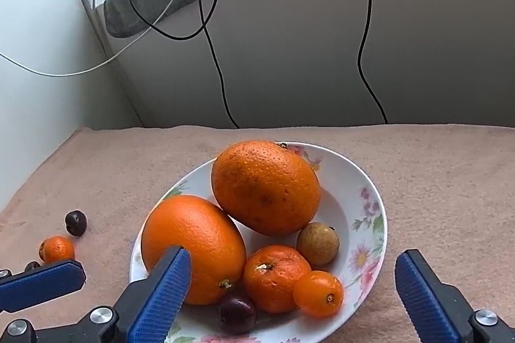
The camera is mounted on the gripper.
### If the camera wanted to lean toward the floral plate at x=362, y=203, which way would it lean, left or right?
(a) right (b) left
(a)

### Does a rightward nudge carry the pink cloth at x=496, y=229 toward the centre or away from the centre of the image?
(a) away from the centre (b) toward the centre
(a)

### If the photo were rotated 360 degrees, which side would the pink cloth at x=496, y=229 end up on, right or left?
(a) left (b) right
(b)

